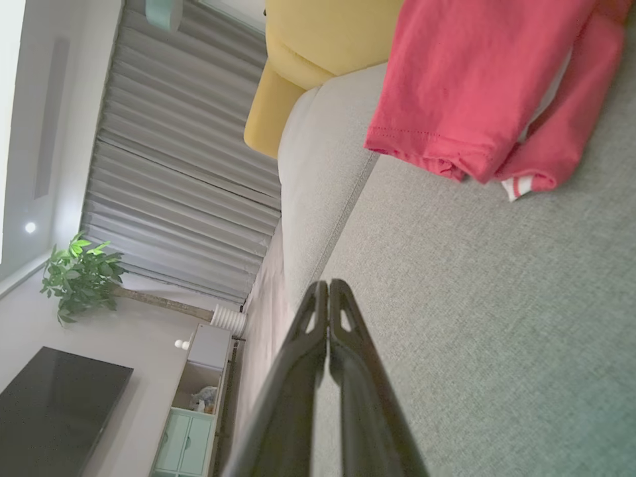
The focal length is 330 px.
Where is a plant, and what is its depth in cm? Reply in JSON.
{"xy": [80, 275], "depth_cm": 291.1}
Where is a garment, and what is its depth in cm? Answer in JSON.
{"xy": [477, 87], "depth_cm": 18.0}
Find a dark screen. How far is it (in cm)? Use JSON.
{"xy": [40, 411], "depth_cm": 211.1}
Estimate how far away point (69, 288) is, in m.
2.856
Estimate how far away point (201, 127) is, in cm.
331.0
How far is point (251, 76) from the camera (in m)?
3.163
